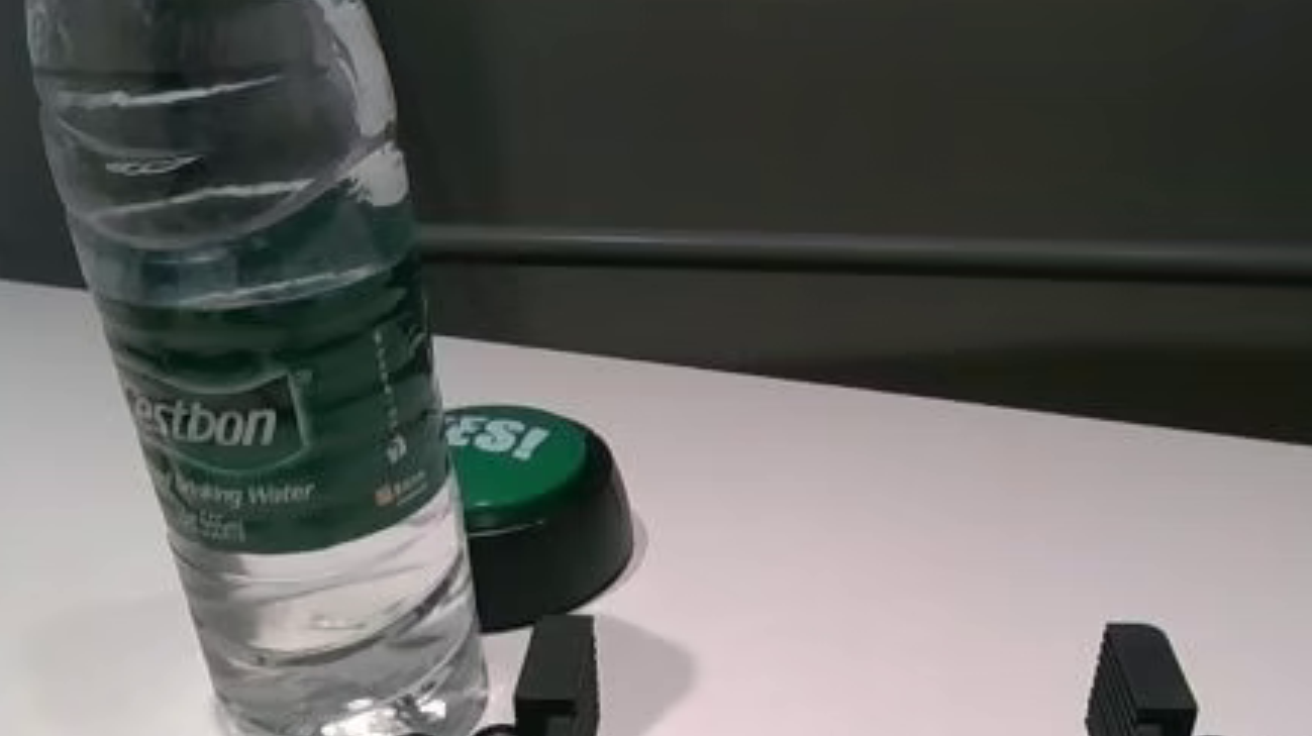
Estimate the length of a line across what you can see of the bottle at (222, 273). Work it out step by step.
Real span ≈ 5.7 cm
Edges: (91, 298), (412, 239)
Apparent span = √((412 − 91)² + (298 − 239)²) = 326 px
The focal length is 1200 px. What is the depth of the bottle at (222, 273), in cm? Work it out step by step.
Depth = focal length × real span ÷ apparent span = 1200 × 5.7 ÷ 326 = 21.0 cm
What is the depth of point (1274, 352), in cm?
93.9
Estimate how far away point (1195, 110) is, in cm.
84.4
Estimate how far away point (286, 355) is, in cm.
21.7
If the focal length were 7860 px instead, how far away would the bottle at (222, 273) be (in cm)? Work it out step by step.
Depth = focal length × real span ÷ apparent span = 7860 × 5.7 ÷ 326 = 137.4 cm
